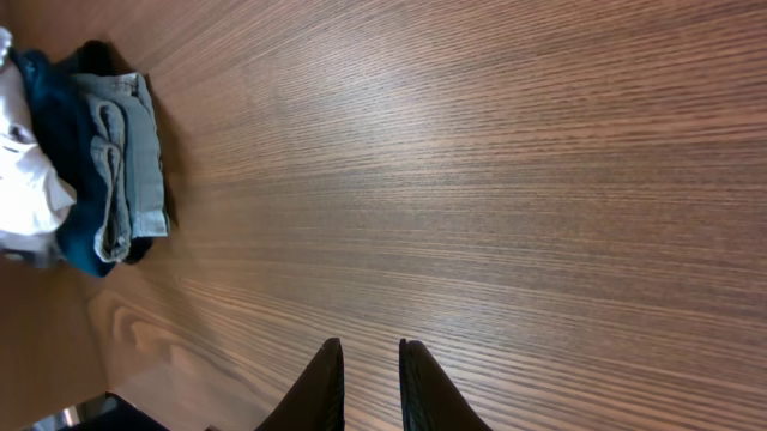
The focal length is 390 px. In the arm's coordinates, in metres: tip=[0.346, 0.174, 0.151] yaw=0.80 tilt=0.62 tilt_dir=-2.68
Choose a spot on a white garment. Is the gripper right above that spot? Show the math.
White garment: pixel (36, 195)
Where the gripper would land: (536, 221)
Gap right in the picture ~ -0.444 m
Gap up in the picture ~ -0.015 m, ignoring height (the point only appears above the landing spot because of the viewpoint)
Picture right, in the arm's axes = (cos(yaw), sin(yaw)) = (cos(0.80), sin(0.80)) = (0.697, 0.717)
Picture up, in the arm's axes = (-sin(yaw), cos(yaw)) = (-0.717, 0.697)
Move = gap right * picture right + gap up * picture up = -0.444 * (0.697, 0.717) + (-0.015) * (-0.717, 0.697) = (-0.299, -0.329) m
Target = tip + move = (0.346, 0.174) + (-0.299, -0.329) = (0.047, -0.155) m
Length of the move = sqrt((-0.299)**2 + (-0.329)**2) = 0.445 m
Lined up (within 0.02 m)? 0.445 >= 0.02, so no
